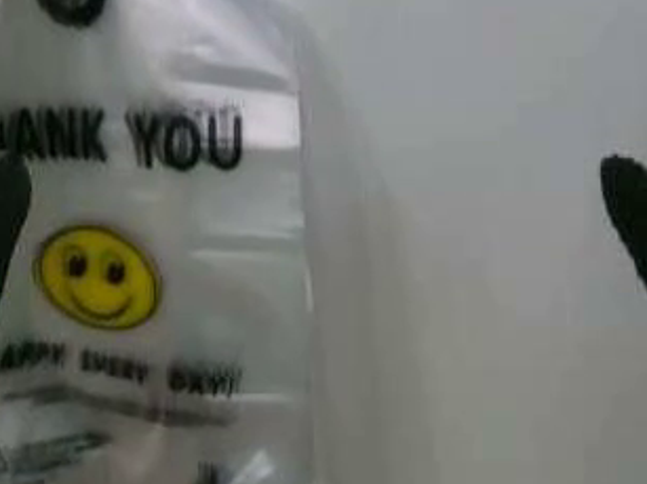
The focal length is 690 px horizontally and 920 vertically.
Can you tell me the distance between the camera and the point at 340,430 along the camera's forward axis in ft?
1.949

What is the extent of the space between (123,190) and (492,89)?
282mm

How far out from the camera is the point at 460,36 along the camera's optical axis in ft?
1.697

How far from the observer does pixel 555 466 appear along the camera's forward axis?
2.032 ft

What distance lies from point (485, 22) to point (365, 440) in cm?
27.4

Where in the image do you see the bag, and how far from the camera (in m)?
[142, 287], 0.502 m

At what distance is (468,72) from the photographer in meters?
0.525

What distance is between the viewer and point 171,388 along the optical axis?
516 mm

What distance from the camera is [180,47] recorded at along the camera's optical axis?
465 mm

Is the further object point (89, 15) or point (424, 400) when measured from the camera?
point (424, 400)

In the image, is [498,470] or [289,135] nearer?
[289,135]

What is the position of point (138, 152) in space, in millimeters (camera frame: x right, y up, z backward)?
(-134, 48, -479)

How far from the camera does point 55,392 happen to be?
54.8cm

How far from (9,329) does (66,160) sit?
12.0 cm

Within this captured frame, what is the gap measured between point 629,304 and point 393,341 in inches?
7.43

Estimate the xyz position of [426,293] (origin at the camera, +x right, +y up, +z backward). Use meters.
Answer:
(0.080, -0.030, -0.568)

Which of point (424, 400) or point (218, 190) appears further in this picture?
point (424, 400)

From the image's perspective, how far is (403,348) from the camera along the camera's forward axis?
1.901ft
